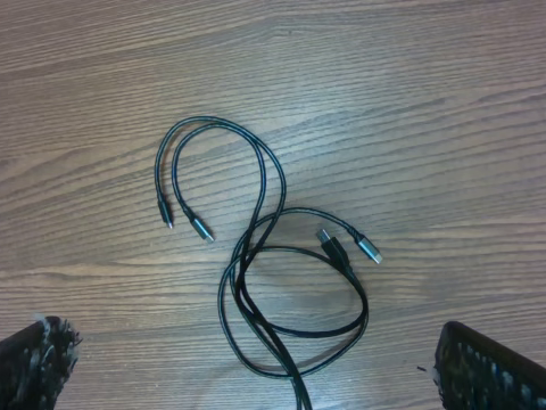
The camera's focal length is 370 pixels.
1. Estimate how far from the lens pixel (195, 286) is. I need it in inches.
Estimated at 14.6 in.
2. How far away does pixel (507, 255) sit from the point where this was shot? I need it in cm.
Estimated at 35.2 cm.
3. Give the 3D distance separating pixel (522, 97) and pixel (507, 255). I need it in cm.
The distance is about 14.7 cm.
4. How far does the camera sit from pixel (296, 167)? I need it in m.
0.361 m, roughly.
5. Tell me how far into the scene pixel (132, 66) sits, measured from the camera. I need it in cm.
36.7 cm or so.
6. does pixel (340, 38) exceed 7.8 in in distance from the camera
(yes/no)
yes
